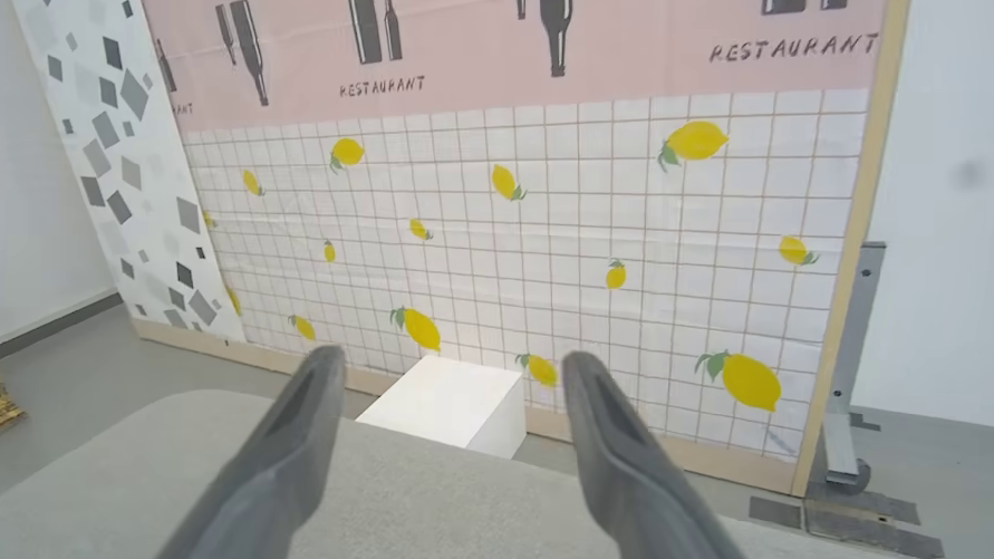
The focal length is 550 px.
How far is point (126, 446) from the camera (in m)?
0.60
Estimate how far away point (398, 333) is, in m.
1.14
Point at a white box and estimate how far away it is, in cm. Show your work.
Location: (451, 403)
Edge pixels: (391, 387), (525, 418)
Apparent size = √((525 - 391)² + (418 - 387)²) = 138 px
Actual size ≈ 25.0 cm
Distance from the camera = focal length × actual size / apparent size = 550 × 25.0 / 138 = 99.6 cm
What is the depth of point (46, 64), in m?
1.37
